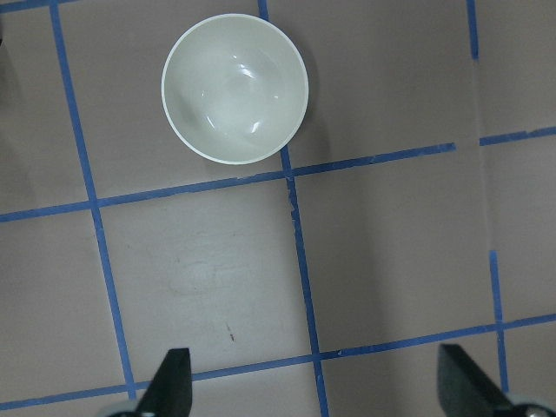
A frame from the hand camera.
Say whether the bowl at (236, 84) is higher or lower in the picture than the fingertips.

higher

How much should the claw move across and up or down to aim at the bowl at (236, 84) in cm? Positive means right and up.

[-6.7, 16.9]

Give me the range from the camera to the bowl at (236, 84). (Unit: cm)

47.9

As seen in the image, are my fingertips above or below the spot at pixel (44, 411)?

above

